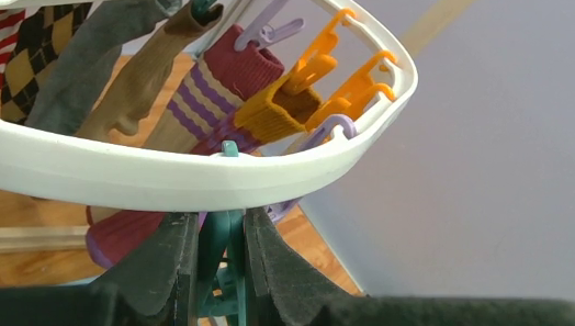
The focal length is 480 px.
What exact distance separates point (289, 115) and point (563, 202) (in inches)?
24.32

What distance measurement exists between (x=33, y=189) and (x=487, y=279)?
891 mm

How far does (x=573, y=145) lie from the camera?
75.7 cm

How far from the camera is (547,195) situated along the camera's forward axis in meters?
0.79

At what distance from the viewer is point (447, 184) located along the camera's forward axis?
34.45 inches

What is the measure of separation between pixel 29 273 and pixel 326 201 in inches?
24.51

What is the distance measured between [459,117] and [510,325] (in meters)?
0.85

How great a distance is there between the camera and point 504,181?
82.2cm

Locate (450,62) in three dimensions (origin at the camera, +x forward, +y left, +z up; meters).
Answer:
(0.829, -0.269, 0.170)

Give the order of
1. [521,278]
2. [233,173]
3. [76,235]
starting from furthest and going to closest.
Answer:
[521,278] > [76,235] > [233,173]

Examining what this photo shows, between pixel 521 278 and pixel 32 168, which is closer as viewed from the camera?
pixel 32 168

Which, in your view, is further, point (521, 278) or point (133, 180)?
point (521, 278)

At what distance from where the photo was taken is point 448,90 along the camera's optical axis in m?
0.84

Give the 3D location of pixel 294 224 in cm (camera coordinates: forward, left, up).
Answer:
(93.1, -1.0, -11.8)

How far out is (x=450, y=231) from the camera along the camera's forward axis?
0.89m

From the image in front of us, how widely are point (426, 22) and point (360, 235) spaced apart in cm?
56.3

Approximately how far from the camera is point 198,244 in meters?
0.10

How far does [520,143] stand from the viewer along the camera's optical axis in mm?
796

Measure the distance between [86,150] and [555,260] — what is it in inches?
33.78

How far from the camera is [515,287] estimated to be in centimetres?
84.9

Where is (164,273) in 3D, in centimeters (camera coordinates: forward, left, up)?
(8.4, 2.2, -2.0)

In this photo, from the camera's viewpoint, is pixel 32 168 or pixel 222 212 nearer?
pixel 32 168

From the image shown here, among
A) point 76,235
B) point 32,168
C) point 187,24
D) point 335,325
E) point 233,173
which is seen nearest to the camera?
point 335,325
